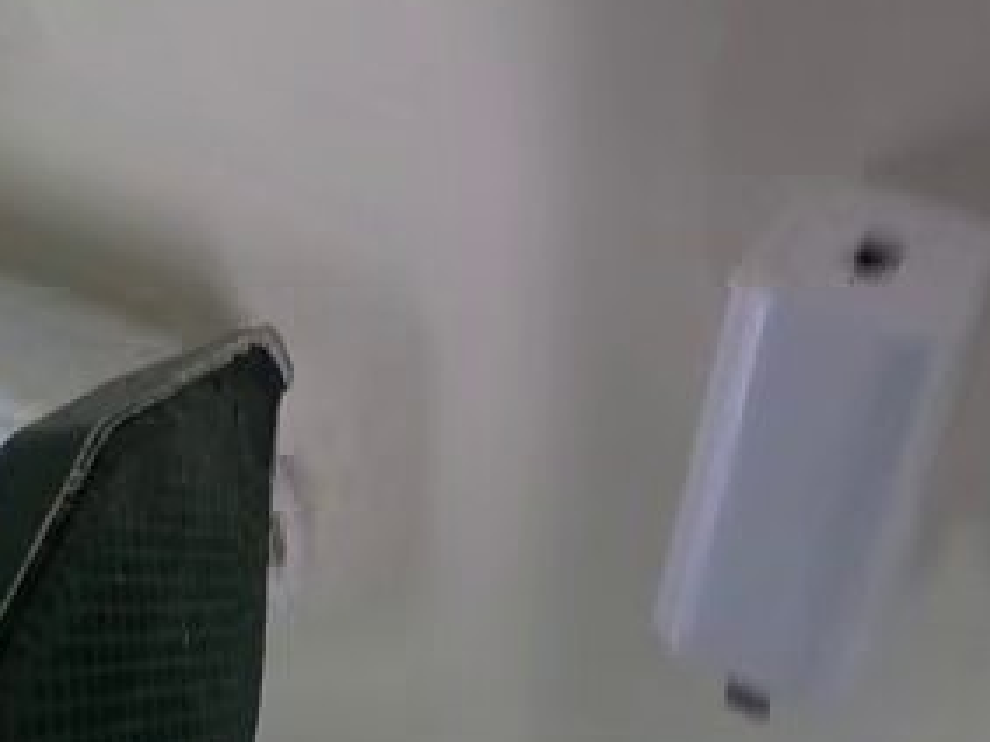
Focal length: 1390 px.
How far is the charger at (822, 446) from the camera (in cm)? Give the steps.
Physical span ≈ 2.2 cm
Edge pixels: (706, 412), (924, 477)
Span in pixels = √((924 − 706)² + (477 − 412)²) = 227 px
Depth = focal length × physical span ÷ span in pixels = 1390 × 2.2 ÷ 227 = 13.5 cm
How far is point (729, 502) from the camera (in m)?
0.14
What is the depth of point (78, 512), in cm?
7.3
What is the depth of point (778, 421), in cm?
13.6
